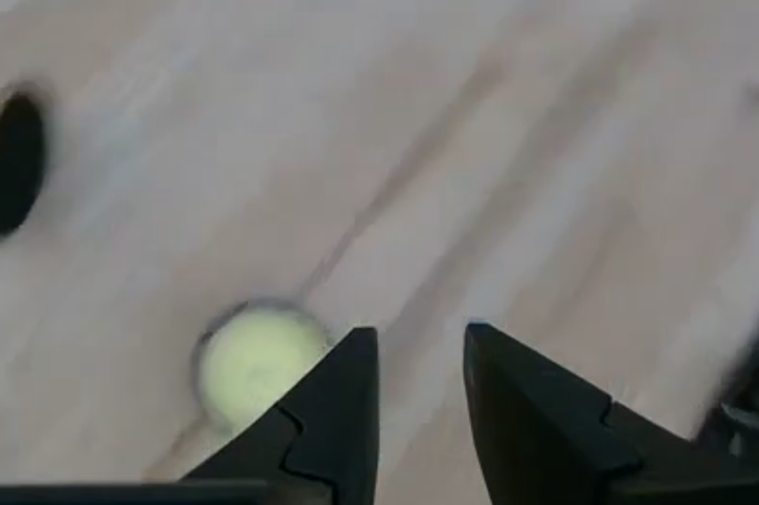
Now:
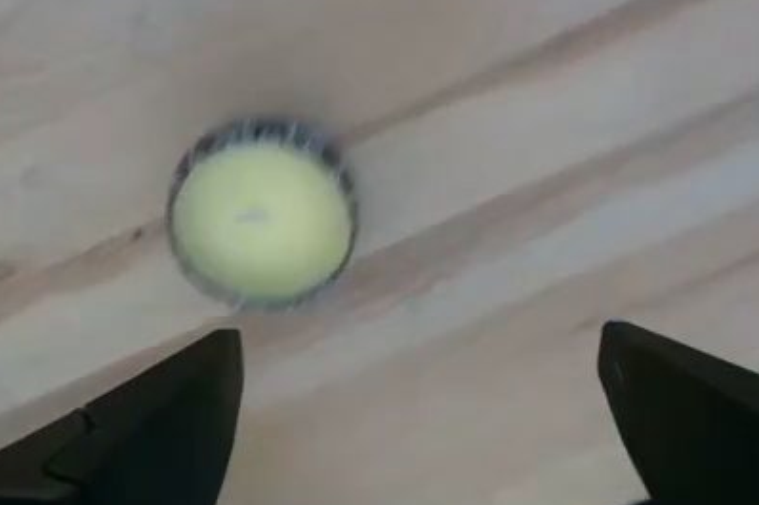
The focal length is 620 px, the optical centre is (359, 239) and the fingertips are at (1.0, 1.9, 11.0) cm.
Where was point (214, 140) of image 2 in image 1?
[209, 332]
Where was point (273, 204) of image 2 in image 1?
[266, 359]
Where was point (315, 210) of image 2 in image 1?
[300, 349]
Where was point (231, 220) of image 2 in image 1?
[244, 381]
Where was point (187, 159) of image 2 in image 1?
[194, 354]
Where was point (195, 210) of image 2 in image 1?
[215, 385]
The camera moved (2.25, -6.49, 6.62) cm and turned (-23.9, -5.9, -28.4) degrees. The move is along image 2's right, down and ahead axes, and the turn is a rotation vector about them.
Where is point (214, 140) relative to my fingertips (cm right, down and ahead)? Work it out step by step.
Same point in image 1: (209, 332)
Lens distortion: small
Without the rotation = (209, 332) rotated by (23.9, 5.9, 28.4) degrees = (306, 9)
Parallax in y = 9 - 140 = -131 px
Pixels from centre = 9 - 239 = -230 px
Depth = (focal length * move down - pixels from centre * move ahead) / parallax = (620 * (-6.49) - (-230) * 6.62) / (-131) = (-4023.8 - (-1522.6)) / (-131) = -2501.2 / (-131) = 19.1 cm
Right of the camera = (x - centre x) * depth / focal length = (214 - 359) * 19.1 / 620 = -4.5 cm
Down from the camera = (y - centre y) * depth / focal length = (140 - 239) * 19.1 / 620 = -3.0 cm
From the fingertips = (right, down, depth) - fingertips = (-4.5, -3.0, 19.1) - (1.0, 1.9, 11.0) = (-5.5, -4.9, 8.1) cm
If I closed now, would that point be between the fingertips? no
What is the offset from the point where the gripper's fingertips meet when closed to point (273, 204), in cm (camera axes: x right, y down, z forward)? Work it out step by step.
Same point in image 1: (266, 359)
Lens distortion: small
Without the rotation = (266, 359) rotated by (23.9, 5.9, 28.4) degrees = (346, 63)
Parallax in y = 63 - 204 = -141 px
Pixels from centre = 63 - 239 = -176 px
Depth = (focal length * move down - pixels from centre * move ahead) / parallax = (620 * (-6.49) - (-176) * 6.62) / (-141) = (-4023.8 - (-1165.12)) / (-141) = -2858.68 / (-141) = 20.3 cm
Right of the camera = (x - centre x) * depth / focal length = (273 - 359) * 20.3 / 620 = -2.8 cm
Down from the camera = (y - centre y) * depth / focal length = (204 - 239) * 20.3 / 620 = -1.1 cm
From the fingertips = (right, down, depth) - fingertips = (-2.8, -1.1, 20.3) - (1.0, 1.9, 11.0) = (-3.8, -3.0, 9.3) cm
If I closed now, would that point be between the fingertips? no
